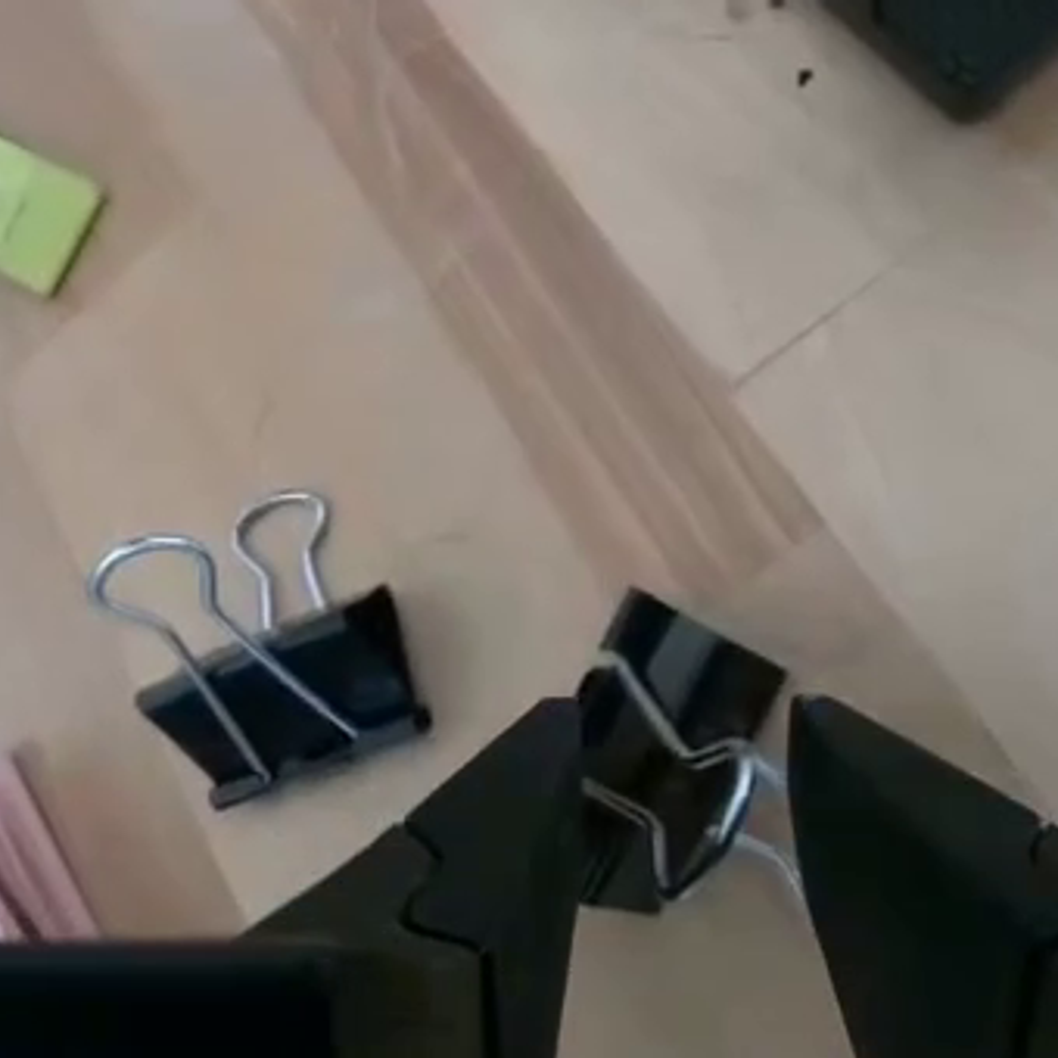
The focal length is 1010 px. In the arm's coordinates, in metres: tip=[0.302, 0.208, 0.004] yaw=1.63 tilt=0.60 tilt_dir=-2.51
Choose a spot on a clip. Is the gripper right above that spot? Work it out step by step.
Clip: pixel (667, 757)
Where the gripper would land: (700, 731)
Gap right in the image ≈ -0.003 m
Gap up in the image ≈ -0.003 m
Image right, in the arm's axes = (cos(yaw), sin(yaw)) = (cos(1.63), sin(1.63)) = (-0.059, 0.998)
Image up, in the arm's axes = (-sin(yaw), cos(yaw)) = (-0.998, -0.059)
Move = gap right · image right + gap up · image up = -0.003 · (-0.059, 0.998) + (-0.003) · (-0.998, -0.059) = (0.003, -0.003) m
New position = tip + move = (0.302, 0.208) + (0.003, -0.003) = (0.305, 0.205) m
Distance to move = √(0.003² + (-0.003)²) = 0.004 m
Lined up (within 0.02 m)? 0.004 < 0.02, so yes
